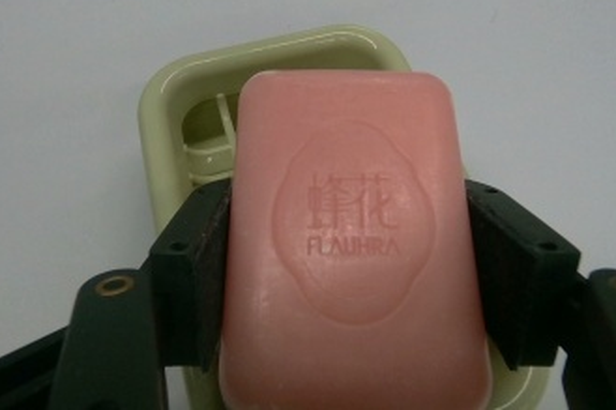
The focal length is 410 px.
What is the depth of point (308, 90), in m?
0.08
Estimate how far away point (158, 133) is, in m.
0.12
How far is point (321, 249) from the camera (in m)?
0.07
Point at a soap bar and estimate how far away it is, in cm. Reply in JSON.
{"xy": [352, 322], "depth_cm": 7.0}
